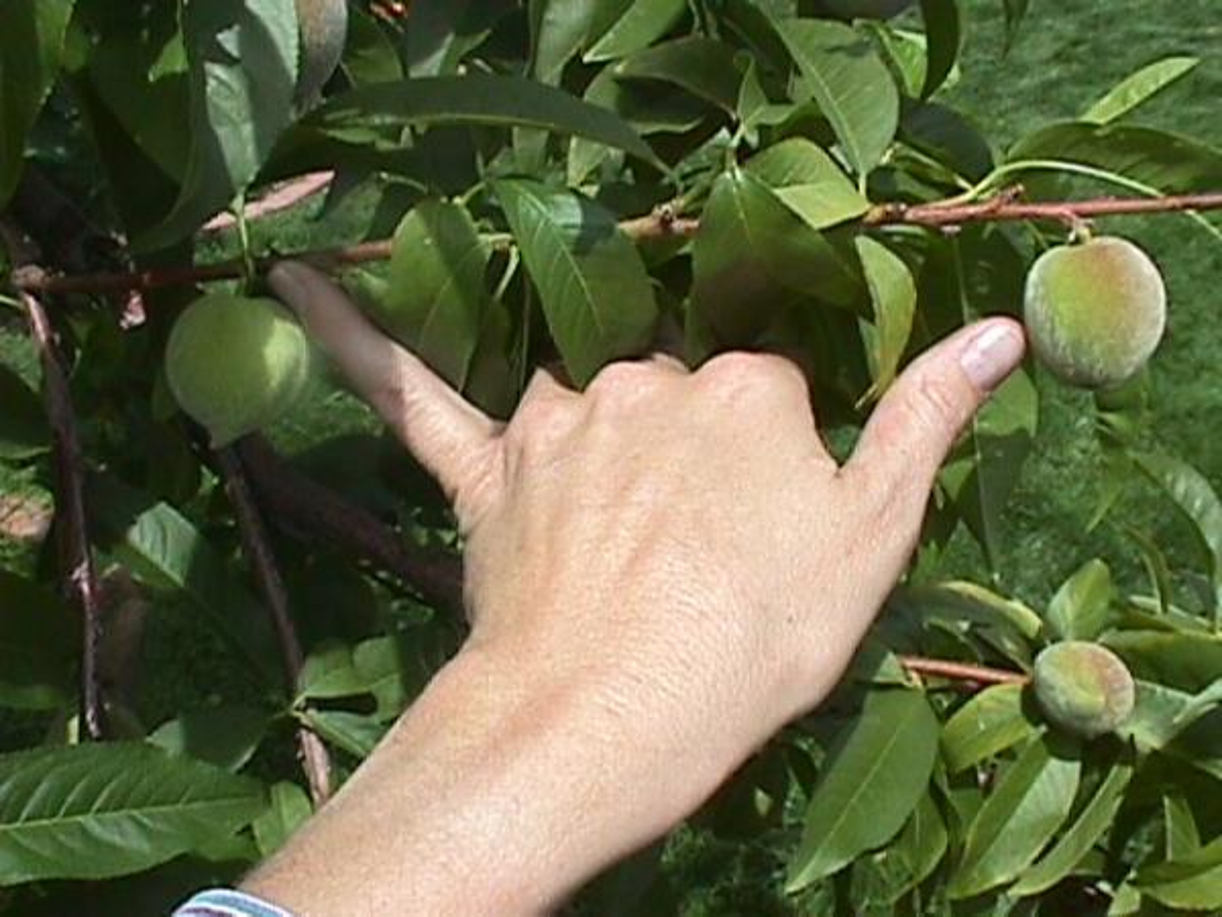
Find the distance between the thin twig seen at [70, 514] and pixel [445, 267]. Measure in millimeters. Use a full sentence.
The thin twig seen at [70, 514] and pixel [445, 267] sit about 130 millimetres from each other.
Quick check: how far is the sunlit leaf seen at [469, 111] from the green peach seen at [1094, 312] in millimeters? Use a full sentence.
The segment joining the sunlit leaf seen at [469, 111] and the green peach seen at [1094, 312] has a length of 157 millimetres.
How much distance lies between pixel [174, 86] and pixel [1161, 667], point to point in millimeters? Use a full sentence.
A straight line from pixel [174, 86] to pixel [1161, 667] would be 314 millimetres long.
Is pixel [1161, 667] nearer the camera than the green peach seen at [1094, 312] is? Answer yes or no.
No
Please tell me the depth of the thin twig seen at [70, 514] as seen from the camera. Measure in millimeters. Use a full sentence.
The thin twig seen at [70, 514] sits 883 millimetres from the camera.
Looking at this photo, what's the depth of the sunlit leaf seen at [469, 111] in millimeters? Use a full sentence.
The sunlit leaf seen at [469, 111] has a depth from the camera of 807 millimetres.
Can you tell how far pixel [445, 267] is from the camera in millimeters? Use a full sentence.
The scene depth at pixel [445, 267] is 830 millimetres.
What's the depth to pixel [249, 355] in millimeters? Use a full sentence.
In camera coordinates, pixel [249, 355] has a depth of 821 millimetres.
